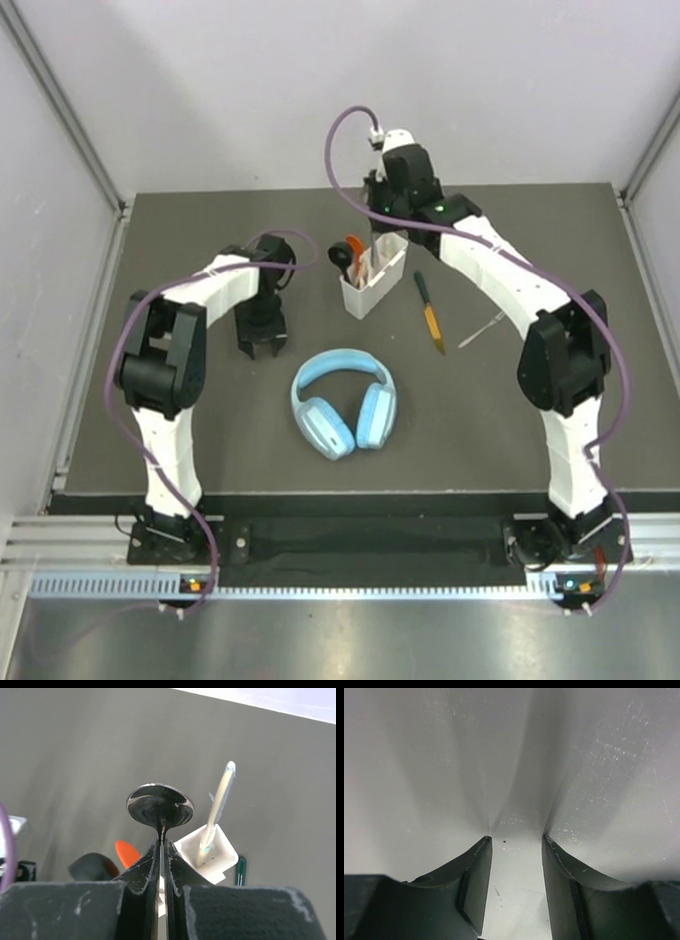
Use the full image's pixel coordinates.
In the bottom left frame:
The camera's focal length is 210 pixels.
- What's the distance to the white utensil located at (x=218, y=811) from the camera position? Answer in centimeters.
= 15.9
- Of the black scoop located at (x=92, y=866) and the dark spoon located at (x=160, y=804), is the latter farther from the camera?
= Nope
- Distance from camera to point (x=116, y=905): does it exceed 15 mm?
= Yep
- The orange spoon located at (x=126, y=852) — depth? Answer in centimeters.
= 19.0
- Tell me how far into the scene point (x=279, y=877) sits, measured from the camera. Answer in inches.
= 12.0
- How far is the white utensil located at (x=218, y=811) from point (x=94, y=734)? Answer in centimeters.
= 31.8
